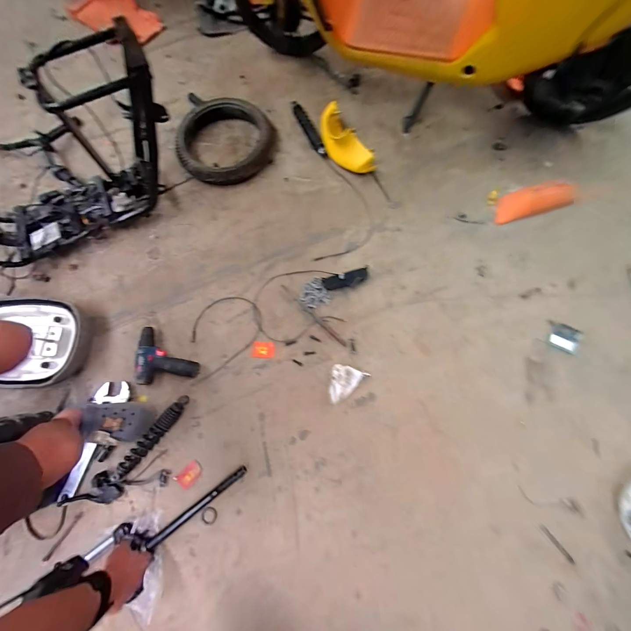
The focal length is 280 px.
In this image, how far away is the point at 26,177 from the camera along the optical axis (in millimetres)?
1003

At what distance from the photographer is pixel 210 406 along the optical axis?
845 mm

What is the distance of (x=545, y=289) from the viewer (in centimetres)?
92.6

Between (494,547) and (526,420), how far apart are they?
1.169ft

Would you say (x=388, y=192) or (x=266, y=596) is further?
(x=388, y=192)

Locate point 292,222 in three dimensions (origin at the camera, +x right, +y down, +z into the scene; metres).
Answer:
(-0.080, -0.331, 0.979)

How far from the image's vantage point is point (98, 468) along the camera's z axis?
2.582 ft

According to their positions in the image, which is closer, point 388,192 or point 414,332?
point 414,332

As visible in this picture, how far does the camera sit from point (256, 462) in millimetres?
811

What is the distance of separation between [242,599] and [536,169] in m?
1.707

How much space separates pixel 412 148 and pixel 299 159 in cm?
44.5

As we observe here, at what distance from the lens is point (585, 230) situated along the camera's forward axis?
96.2cm

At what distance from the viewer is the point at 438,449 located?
806 mm

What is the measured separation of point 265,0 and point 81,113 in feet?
2.429

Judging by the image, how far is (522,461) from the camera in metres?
0.798

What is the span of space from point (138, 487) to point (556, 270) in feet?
4.911

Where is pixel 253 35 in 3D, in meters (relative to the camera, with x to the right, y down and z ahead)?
(-0.228, -1.034, 1.019)

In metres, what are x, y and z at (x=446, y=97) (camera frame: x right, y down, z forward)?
(0.490, -0.819, 1.035)

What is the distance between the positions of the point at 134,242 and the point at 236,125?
1.894 ft

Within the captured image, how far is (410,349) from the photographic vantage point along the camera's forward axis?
0.882 m

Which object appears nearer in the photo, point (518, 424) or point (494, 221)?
point (518, 424)
